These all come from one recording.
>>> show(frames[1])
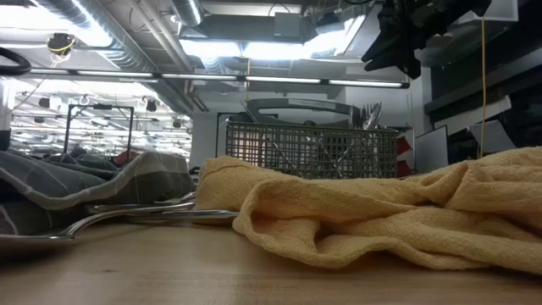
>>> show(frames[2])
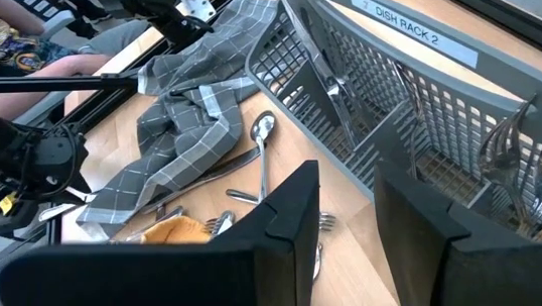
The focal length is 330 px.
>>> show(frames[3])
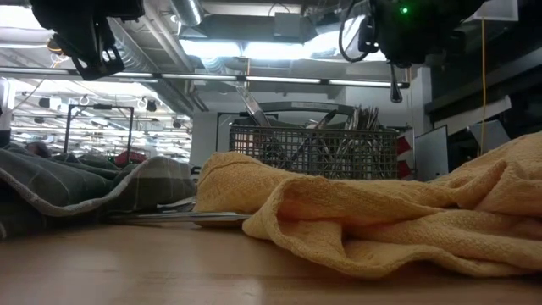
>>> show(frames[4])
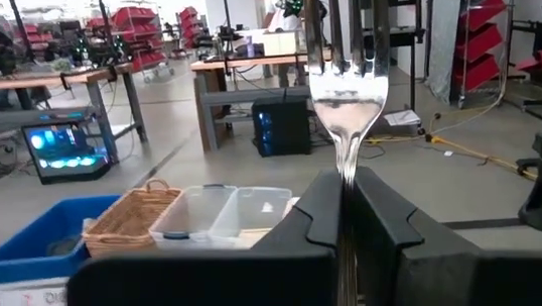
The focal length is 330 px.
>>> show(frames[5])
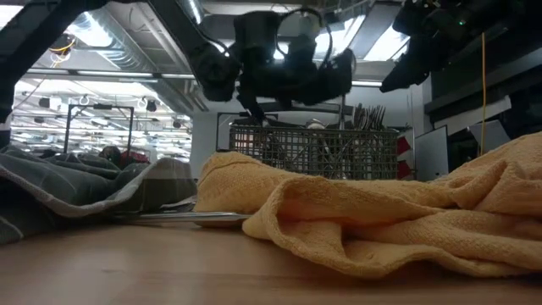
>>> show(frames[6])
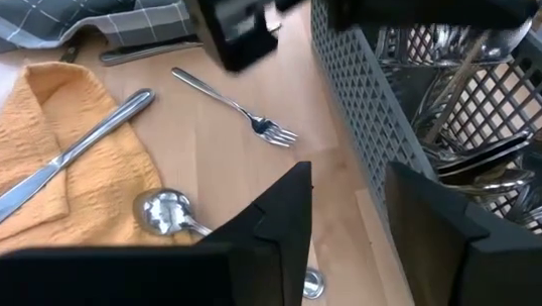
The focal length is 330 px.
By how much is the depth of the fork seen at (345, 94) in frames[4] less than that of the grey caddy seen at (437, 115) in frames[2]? 15.3 cm
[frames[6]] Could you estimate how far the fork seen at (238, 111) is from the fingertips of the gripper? 26.2 cm
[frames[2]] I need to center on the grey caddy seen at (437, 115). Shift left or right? right
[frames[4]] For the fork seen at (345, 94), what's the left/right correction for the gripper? left 0.1 cm
